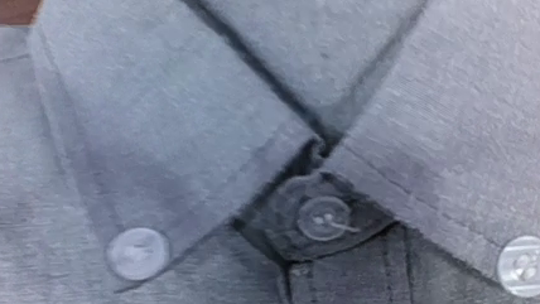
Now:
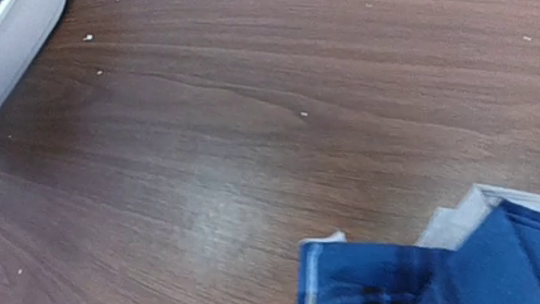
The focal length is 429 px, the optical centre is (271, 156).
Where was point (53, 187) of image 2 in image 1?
out of view
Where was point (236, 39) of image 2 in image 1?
out of view
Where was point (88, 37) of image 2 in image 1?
out of view
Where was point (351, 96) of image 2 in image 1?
out of view
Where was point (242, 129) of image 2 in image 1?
out of view
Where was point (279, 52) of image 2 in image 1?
out of view
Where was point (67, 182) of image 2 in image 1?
out of view
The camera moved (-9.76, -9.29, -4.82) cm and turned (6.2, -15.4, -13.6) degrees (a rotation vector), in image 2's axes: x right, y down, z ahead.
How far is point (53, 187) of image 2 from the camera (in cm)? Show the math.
Same point in image 1: out of view, so can't triangulate
Depth ≈ 35.1 cm
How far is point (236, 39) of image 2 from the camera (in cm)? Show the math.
Same point in image 1: out of view, so can't triangulate
Depth ≈ 31.0 cm
